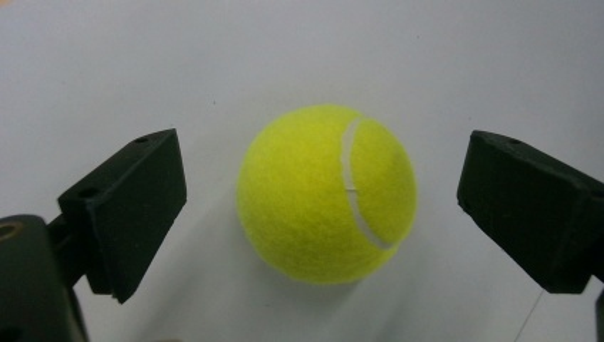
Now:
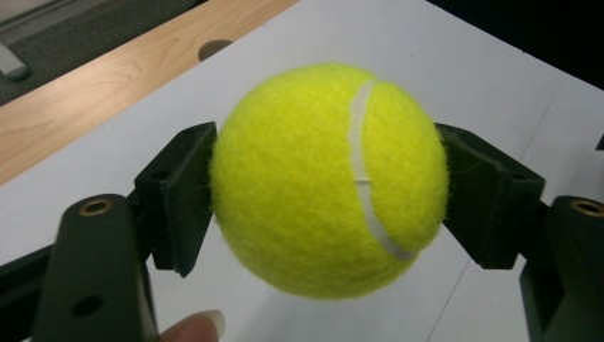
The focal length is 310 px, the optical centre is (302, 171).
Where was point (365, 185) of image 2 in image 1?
moved
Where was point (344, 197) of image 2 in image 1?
moved
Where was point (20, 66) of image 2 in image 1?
out of view
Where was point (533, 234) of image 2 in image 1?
on the gripper
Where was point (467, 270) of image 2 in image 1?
hidden
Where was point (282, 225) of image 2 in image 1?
moved
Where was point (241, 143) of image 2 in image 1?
moved
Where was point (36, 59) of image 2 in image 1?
out of view
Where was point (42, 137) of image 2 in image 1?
out of view
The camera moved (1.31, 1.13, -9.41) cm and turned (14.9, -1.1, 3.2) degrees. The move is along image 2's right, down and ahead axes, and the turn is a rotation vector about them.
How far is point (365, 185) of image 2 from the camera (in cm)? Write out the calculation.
Same point in image 1: it moved, so can't triangulate
Depth by eye ≈ 7.5 cm
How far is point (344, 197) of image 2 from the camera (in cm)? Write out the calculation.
Same point in image 1: it moved, so can't triangulate
Depth by eye ≈ 7.5 cm
